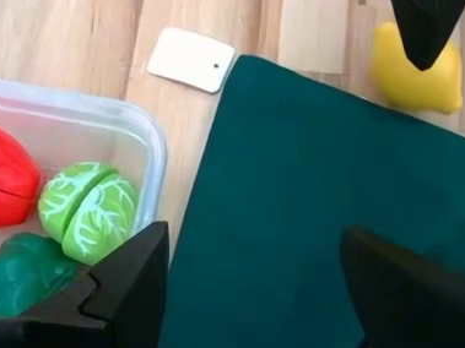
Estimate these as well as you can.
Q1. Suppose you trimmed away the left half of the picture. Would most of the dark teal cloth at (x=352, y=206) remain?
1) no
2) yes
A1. 2) yes

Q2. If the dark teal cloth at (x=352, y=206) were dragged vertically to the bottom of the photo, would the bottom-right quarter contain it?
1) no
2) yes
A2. 2) yes

